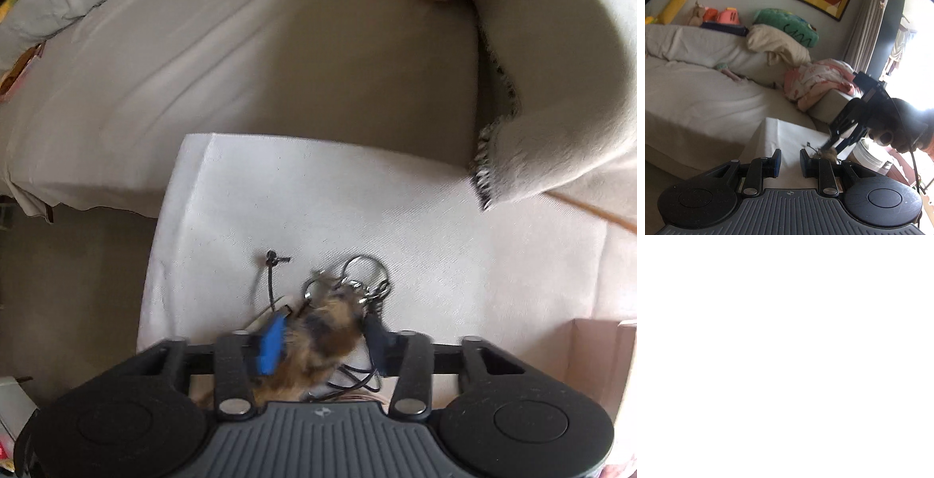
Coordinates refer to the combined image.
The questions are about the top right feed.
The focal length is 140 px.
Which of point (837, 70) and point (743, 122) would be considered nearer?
point (743, 122)

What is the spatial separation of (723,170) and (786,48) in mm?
827

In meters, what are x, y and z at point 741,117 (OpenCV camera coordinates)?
(-0.166, -0.007, 0.438)

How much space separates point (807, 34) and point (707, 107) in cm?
75.7

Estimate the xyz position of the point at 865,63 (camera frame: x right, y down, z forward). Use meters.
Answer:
(0.532, -0.401, 0.796)

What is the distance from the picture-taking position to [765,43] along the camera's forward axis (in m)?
0.726

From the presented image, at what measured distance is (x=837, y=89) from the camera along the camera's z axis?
600mm

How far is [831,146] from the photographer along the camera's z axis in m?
0.272

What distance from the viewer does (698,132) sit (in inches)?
12.95

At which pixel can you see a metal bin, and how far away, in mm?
(870, 155), 200 mm

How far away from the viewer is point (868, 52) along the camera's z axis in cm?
75.9

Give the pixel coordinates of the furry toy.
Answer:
(829, 154)

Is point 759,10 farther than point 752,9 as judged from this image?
No

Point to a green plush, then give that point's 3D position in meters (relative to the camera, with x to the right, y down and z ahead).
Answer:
[787,25], at (-0.017, -0.609, 0.720)

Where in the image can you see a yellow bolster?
(669,11)

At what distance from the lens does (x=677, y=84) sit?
415mm

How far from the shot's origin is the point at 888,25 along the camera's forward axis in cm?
71.2

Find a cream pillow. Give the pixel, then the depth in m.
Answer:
(776,43), 0.735 m

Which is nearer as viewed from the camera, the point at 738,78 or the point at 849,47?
the point at 738,78

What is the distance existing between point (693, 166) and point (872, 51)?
120.7cm

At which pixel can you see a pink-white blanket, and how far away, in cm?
(816, 79), 65.6 cm

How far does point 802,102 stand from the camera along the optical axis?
693 millimetres

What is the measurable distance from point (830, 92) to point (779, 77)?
0.406 m
